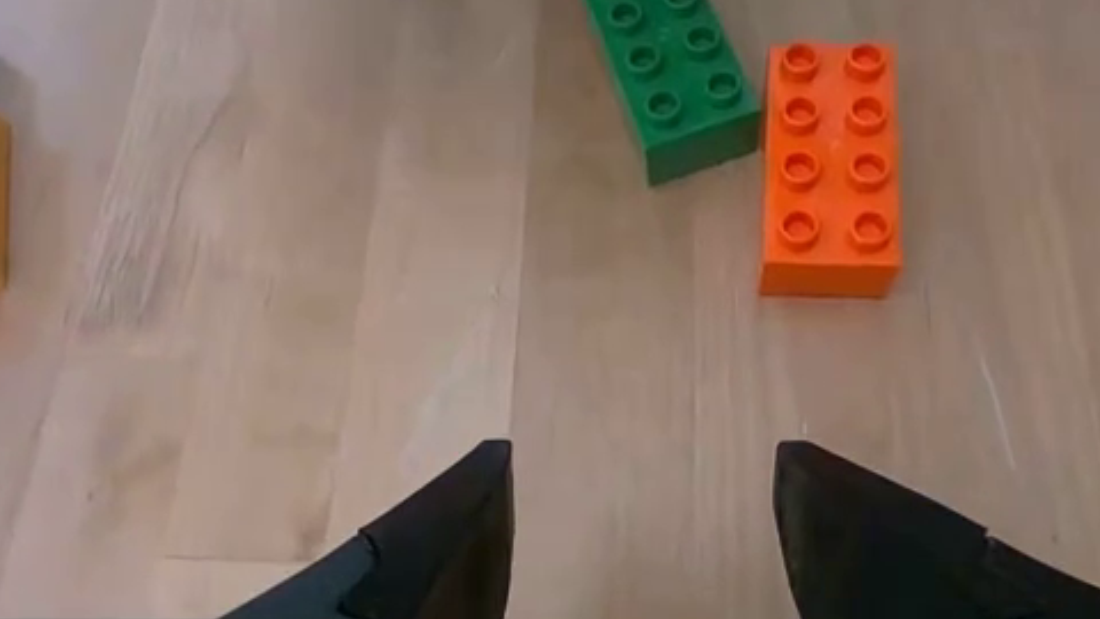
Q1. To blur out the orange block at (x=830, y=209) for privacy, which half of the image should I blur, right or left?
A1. Right.

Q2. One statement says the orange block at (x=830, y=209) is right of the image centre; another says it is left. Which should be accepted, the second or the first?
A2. The first.

